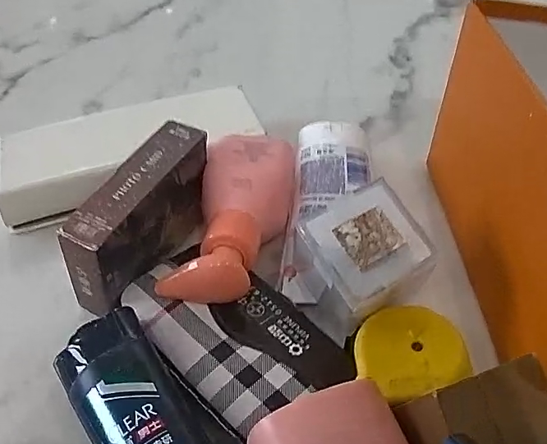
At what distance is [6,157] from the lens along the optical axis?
33.1 cm

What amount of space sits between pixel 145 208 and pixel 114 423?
0.098m

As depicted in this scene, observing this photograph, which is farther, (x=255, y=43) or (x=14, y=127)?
(x=255, y=43)

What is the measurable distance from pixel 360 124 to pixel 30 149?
8.39 inches

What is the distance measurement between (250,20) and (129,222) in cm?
30.0

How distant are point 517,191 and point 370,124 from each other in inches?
6.56

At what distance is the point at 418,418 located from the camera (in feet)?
0.645

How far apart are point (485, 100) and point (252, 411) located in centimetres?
18.6

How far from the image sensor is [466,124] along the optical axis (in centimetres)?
31.8

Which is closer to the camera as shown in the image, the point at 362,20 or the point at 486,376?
the point at 486,376

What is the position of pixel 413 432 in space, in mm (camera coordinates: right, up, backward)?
(48, -72, -199)

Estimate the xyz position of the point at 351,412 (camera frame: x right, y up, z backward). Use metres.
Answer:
(0.026, -0.065, -0.201)

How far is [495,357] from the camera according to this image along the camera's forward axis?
28.4 centimetres

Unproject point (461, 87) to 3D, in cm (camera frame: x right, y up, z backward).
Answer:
(10.2, 7.6, -32.2)

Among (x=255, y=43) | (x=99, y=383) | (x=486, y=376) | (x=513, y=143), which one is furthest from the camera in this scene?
(x=255, y=43)

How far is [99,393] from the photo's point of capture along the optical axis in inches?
9.18

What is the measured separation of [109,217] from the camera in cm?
26.2

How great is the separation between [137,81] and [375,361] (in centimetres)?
28.4

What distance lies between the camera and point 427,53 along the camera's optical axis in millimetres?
484

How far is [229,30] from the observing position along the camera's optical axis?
495 mm

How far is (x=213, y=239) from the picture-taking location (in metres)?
0.274

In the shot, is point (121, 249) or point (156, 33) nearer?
point (121, 249)

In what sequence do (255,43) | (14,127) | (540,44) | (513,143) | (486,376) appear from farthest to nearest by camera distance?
(255,43) > (14,127) > (540,44) > (513,143) > (486,376)
